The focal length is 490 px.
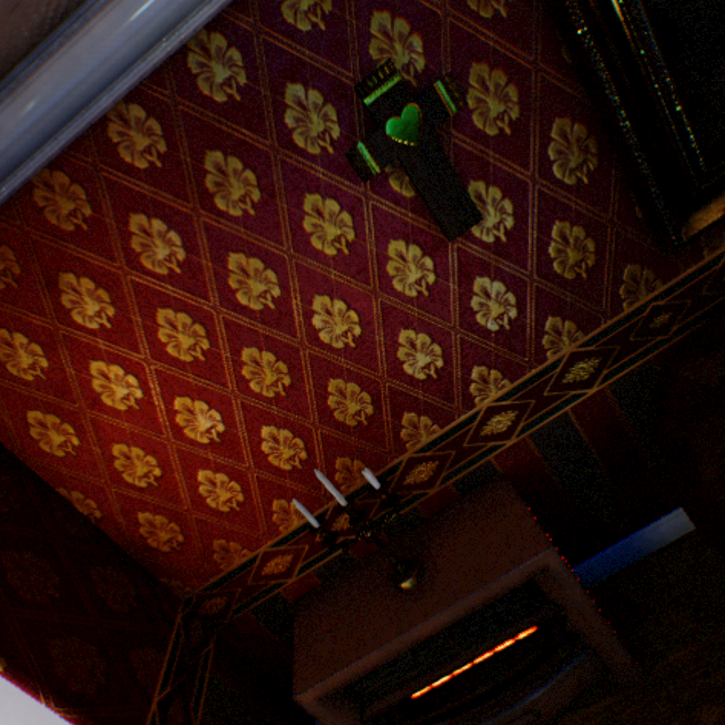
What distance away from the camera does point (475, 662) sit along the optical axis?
88.2 inches

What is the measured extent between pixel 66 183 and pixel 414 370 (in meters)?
1.48

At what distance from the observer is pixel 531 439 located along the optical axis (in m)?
2.26

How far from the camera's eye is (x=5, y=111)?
59.5 inches

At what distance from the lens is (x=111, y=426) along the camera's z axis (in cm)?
201

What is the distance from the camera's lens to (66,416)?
197 cm

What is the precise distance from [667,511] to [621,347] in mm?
950

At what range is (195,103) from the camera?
1.65 metres

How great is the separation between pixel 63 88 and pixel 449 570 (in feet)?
7.29

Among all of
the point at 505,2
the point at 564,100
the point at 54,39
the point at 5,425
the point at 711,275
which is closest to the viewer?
the point at 54,39

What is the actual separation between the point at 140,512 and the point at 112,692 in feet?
2.24

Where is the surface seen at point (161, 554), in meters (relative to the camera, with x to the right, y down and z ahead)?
(-0.95, 0.90, 2.25)

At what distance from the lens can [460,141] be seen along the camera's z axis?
1798 millimetres

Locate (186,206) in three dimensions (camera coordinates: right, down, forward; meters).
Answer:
(-0.64, -0.57, 1.76)

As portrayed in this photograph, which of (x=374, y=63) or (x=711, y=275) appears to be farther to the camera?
(x=711, y=275)

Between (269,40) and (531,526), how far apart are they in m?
1.99

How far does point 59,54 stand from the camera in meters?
1.47

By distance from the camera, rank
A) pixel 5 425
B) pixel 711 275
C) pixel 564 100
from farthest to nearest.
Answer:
1. pixel 711 275
2. pixel 5 425
3. pixel 564 100

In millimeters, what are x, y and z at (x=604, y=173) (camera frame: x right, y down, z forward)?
(901, -704, 1897)

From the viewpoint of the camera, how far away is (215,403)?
2.03 meters

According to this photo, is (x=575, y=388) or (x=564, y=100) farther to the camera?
(x=575, y=388)

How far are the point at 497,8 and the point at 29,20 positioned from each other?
1.43 meters

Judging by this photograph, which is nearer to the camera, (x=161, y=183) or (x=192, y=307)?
(x=161, y=183)
